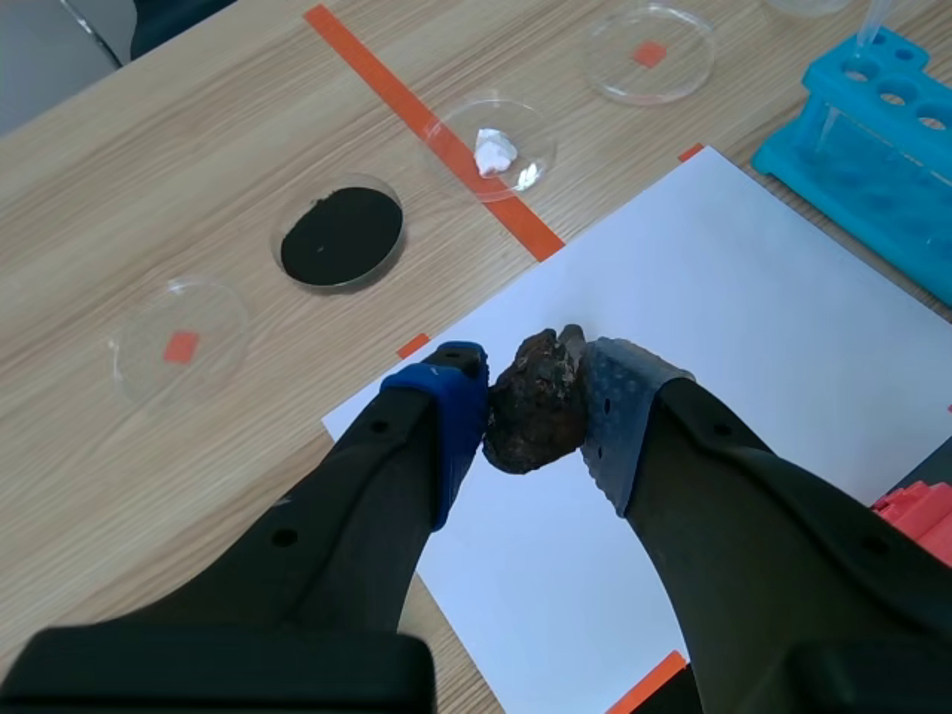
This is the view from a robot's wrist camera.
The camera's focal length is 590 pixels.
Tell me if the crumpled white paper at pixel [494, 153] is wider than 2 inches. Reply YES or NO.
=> NO.
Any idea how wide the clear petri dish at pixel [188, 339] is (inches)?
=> 3.5
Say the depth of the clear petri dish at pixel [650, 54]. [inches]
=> 16.2
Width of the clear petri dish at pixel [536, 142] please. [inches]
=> 3.5
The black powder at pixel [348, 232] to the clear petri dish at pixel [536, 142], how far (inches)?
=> 5.5
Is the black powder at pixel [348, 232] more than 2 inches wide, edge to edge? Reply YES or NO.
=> YES.
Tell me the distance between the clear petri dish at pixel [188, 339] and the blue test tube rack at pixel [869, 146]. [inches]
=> 16.8
